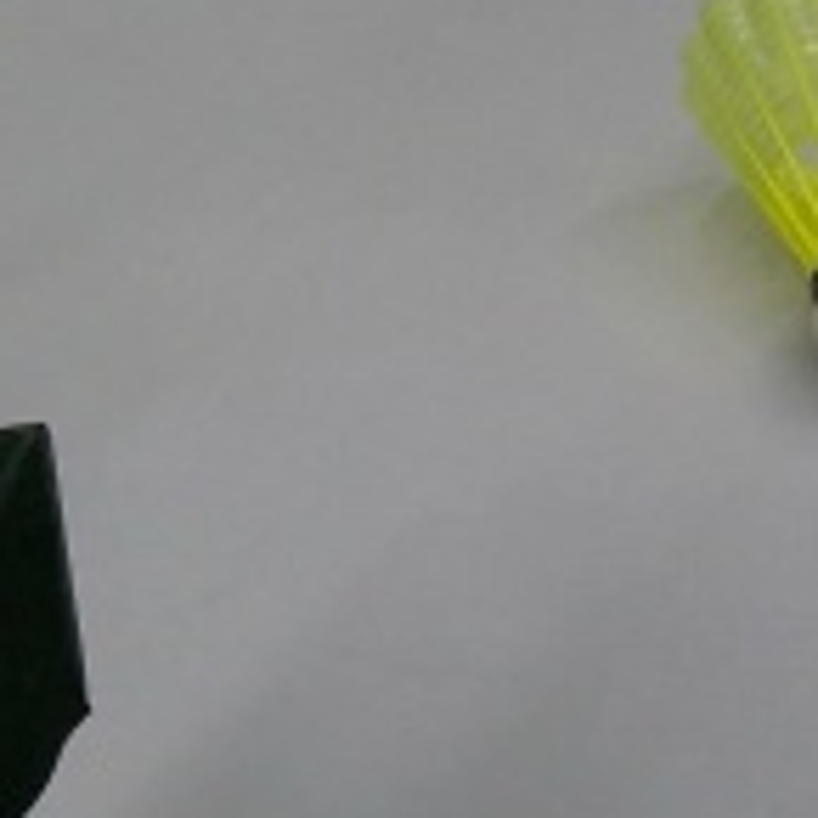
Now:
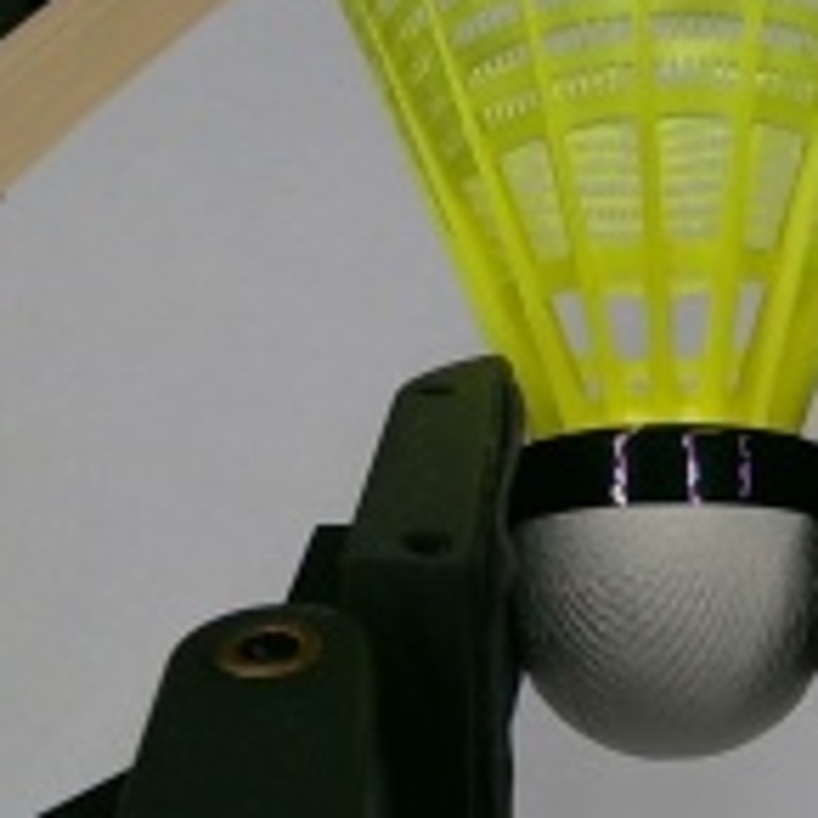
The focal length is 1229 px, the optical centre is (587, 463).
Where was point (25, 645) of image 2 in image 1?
[171, 125]
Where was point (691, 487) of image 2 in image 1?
moved
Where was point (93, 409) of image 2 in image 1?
out of view
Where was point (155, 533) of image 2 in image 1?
[303, 65]
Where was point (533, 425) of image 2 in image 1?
on the gripper
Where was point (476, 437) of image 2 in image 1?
on the gripper
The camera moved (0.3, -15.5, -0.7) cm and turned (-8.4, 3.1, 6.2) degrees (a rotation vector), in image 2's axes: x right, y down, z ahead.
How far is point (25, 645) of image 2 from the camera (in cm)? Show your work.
Match in image 1: (171, 125)
Lens distortion: small
Without the rotation = (171, 125) rotated by (8.4, -3.1, -6.2) degrees = (25, -33)
Disparity in y = -33 - 645 = -678 px
Pixels from centre = -33 - 463 = -496 px
Depth = (focal length · move down - pixels from centre · move ahead) / disparity = (1229 · (-15.5) - (-496) · (-0.7)) / (-678) = (-19049.5 - 347.2) / (-678) = -19396.7 / (-678) = 28.6 cm
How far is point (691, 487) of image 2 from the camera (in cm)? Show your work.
Match in image 1: it moved, so can't triangulate
Estimated depth ≈ 8.4 cm
